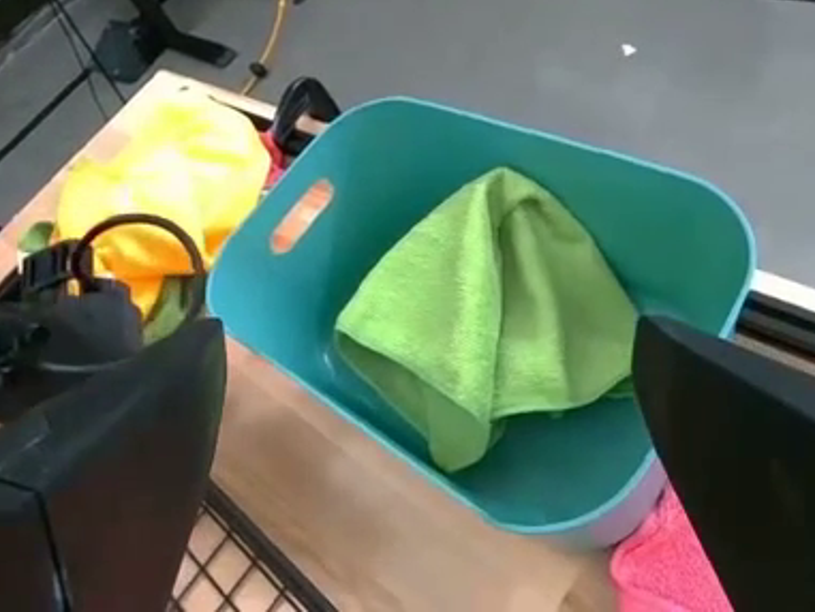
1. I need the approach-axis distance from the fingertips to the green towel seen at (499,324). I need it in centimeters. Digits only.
24.2
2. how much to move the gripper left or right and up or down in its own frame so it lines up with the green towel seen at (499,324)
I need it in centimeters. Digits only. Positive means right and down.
(5.7, 12.6)
